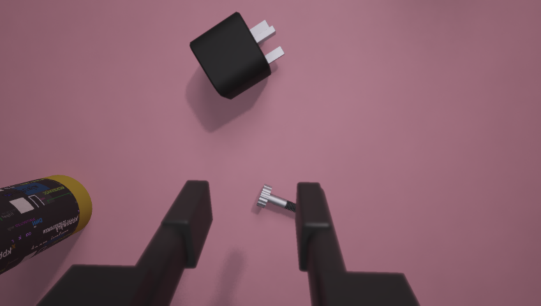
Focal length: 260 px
real distance the plug at (235, 55) to the bolt at (274, 199) ... 0.114 meters
straight-line distance point (76, 153) to point (449, 36) ... 0.324 meters
deeper of the bolt at (274, 199) and the plug at (235, 55) ... The bolt
